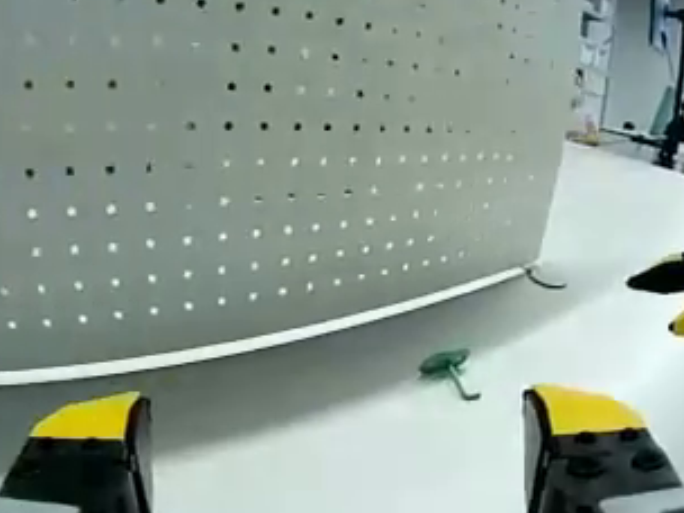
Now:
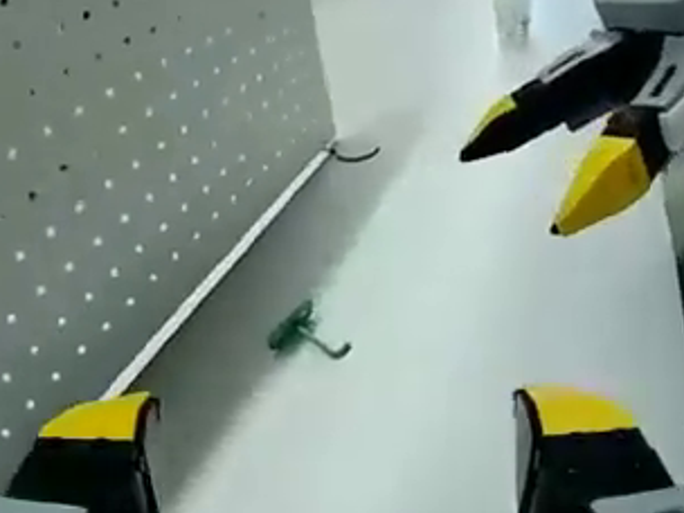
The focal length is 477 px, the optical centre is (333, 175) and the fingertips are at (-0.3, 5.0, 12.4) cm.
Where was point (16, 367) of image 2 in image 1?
[198, 273]
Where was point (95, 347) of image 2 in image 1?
[265, 301]
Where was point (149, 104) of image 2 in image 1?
[405, 153]
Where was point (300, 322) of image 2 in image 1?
[452, 363]
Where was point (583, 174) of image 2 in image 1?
out of view
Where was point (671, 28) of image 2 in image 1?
out of view
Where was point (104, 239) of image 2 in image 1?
[321, 229]
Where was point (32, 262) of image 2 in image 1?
[262, 210]
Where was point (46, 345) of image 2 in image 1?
[232, 273]
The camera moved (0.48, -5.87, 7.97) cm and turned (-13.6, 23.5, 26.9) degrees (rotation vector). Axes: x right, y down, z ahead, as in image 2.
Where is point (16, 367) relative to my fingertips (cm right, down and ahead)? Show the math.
Match in image 1: (198, 273)
Lens distortion: too large to triangulate
Estimated depth ≈ 21.3 cm
Right of the camera ≈ -18.1 cm
Down from the camera ≈ 11.0 cm
Offset = (right, down, depth) − fingertips = (-18.1, 11.0, 21.3) − (-0.3, 5.0, 12.4) = (-17.8, 6.0, 8.9) cm
Between the fingers? no
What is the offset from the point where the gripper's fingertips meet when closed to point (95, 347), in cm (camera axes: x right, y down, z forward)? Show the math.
Match in image 1: (265, 301)
Lens distortion: too large to triangulate
Estimated depth ≈ 26.8 cm
Right of the camera ≈ -15.4 cm
Down from the camera ≈ 11.2 cm
Offset = (right, down, depth) − fingertips = (-15.4, 11.2, 26.8) − (-0.3, 5.0, 12.4) = (-15.1, 6.2, 14.4) cm
Between the fingers? no
